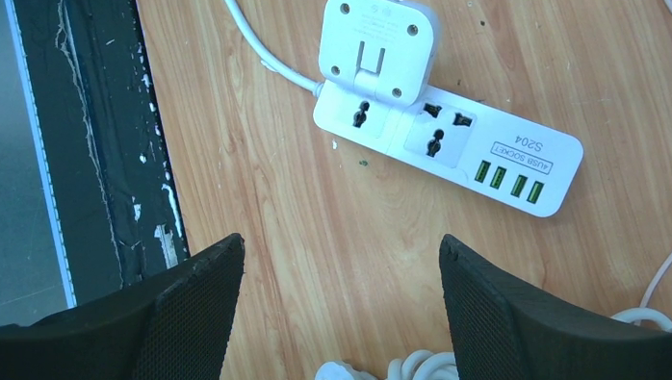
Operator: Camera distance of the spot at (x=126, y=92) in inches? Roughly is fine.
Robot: 14
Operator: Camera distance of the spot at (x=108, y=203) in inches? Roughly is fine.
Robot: 14
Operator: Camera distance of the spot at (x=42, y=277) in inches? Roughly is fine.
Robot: 15
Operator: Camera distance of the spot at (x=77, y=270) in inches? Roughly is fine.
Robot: 14
